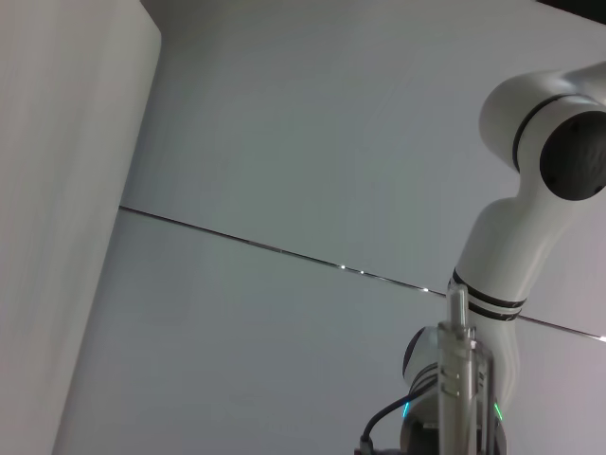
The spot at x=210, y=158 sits 73.2 cm from the camera.
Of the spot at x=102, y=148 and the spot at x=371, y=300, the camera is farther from the spot at x=371, y=300.
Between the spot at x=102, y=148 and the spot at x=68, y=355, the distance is 26.7 cm.
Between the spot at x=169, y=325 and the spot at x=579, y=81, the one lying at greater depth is the spot at x=169, y=325.
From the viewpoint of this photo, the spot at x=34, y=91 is 36.4 cm away.
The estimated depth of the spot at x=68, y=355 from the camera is 67.9 cm.
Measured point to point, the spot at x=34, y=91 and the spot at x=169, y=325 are 43.8 cm apart.
